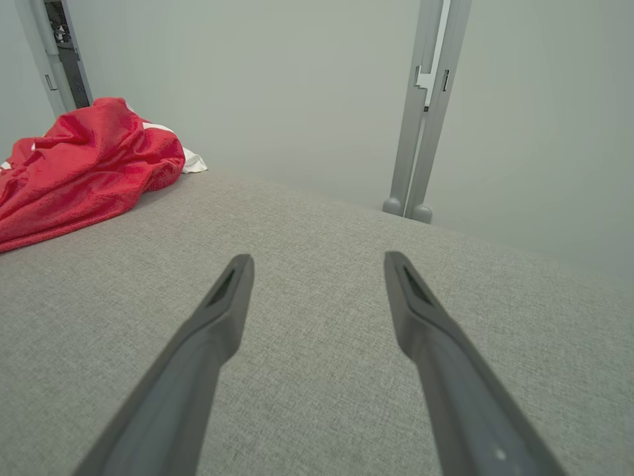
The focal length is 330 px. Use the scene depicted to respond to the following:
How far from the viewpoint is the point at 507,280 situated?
295mm

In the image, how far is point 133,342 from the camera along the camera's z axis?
219 mm

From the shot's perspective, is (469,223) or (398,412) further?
(469,223)

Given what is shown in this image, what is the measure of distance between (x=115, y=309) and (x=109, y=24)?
0.909m

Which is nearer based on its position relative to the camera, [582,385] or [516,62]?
[582,385]

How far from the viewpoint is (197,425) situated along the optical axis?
0.217 feet

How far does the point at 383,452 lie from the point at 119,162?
398mm

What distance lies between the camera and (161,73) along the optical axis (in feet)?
2.691

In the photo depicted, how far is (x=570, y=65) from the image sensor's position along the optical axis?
19.47 inches

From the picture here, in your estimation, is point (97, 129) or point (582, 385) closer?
point (582, 385)

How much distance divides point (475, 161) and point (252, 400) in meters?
0.601

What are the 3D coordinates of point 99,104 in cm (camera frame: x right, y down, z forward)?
(-26.4, -16.2, 37.7)

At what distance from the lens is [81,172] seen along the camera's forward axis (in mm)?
329

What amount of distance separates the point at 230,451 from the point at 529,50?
2.143ft

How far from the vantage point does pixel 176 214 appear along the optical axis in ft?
1.197

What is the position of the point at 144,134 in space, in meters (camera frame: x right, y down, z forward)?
(-0.234, -0.140, 0.428)

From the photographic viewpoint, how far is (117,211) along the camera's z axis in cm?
35.8

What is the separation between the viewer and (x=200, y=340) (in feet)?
0.240

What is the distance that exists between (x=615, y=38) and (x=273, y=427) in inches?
26.15

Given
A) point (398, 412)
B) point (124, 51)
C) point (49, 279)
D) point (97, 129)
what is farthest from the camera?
point (124, 51)

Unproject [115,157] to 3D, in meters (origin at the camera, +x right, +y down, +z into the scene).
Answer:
(-0.239, -0.095, 0.371)

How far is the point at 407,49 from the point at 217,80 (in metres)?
0.447

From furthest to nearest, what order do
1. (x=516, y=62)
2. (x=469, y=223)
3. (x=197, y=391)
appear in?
(x=469, y=223) > (x=516, y=62) > (x=197, y=391)
